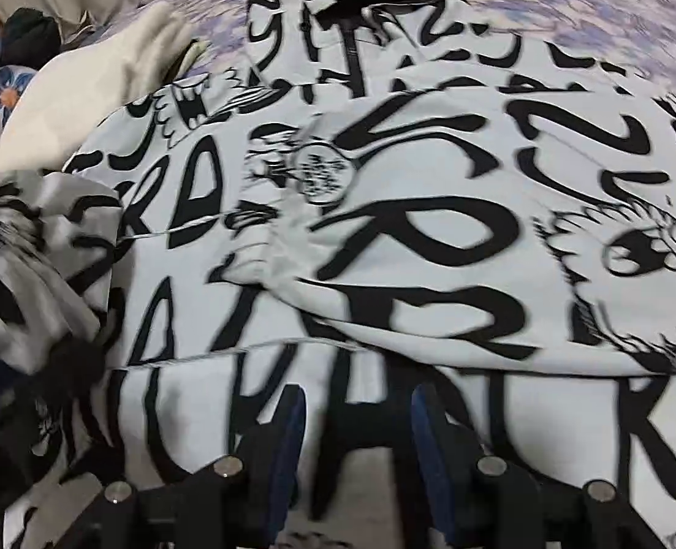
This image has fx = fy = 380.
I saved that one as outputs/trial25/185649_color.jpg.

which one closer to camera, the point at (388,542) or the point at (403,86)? The point at (388,542)
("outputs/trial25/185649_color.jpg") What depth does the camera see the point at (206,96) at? 0.325 metres
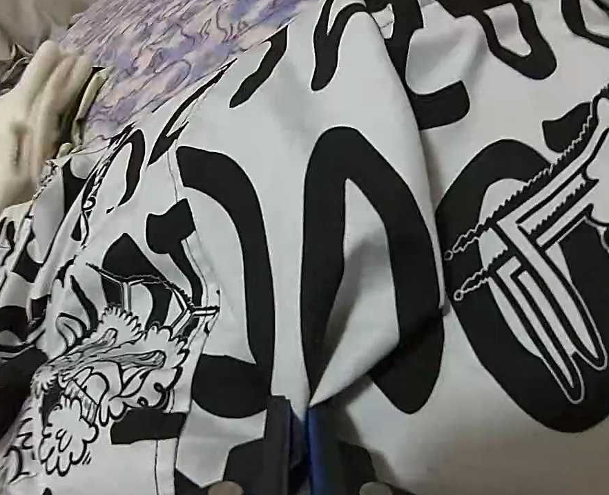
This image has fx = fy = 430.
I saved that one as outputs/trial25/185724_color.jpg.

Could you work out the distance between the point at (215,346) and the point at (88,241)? 0.119 metres
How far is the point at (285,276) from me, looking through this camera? 0.127 metres
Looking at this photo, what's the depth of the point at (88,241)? 0.210 metres
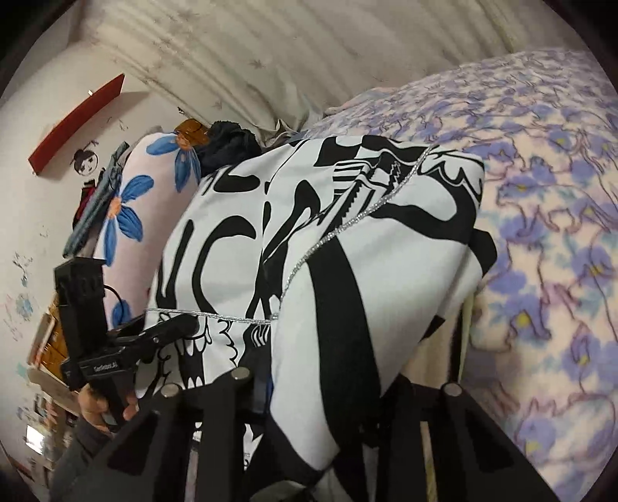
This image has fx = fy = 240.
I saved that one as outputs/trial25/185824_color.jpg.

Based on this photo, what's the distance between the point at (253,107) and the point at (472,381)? 1.161 metres
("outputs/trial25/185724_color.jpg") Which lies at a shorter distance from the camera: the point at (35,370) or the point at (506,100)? The point at (506,100)
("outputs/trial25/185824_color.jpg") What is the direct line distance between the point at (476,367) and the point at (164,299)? 0.267 metres
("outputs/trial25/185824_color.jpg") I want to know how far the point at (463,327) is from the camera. 0.163 metres
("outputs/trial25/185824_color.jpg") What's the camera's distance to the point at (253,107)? 0.878 metres
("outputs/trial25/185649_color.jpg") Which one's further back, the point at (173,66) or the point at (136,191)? The point at (173,66)
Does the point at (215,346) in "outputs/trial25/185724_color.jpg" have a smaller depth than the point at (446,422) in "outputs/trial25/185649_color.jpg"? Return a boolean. False
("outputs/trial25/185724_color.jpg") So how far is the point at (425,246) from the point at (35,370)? 0.215 metres
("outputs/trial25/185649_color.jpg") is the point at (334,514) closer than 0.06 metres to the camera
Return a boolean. False
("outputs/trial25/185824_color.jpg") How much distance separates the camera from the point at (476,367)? 0.149 metres
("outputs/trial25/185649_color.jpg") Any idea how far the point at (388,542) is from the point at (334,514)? 0.023 metres
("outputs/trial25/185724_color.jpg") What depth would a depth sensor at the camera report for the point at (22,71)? 1.140 metres
